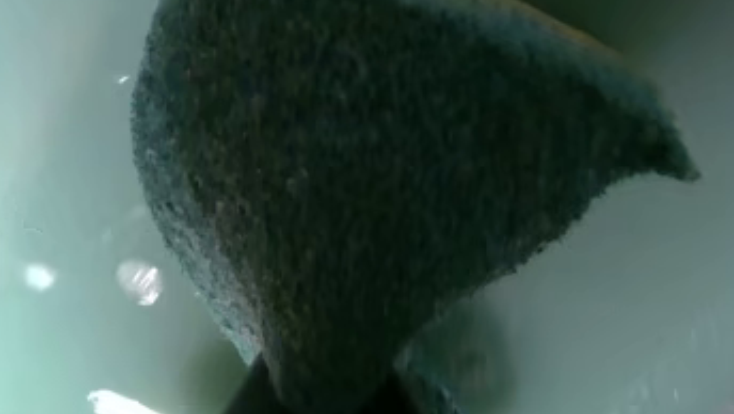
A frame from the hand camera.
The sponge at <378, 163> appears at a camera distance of 7.2 cm.
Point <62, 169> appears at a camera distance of 11.2 cm.
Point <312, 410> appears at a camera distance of 7.7 cm.
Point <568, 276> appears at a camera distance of 11.2 cm.
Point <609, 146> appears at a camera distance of 7.6 cm.
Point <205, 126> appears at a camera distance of 7.5 cm.
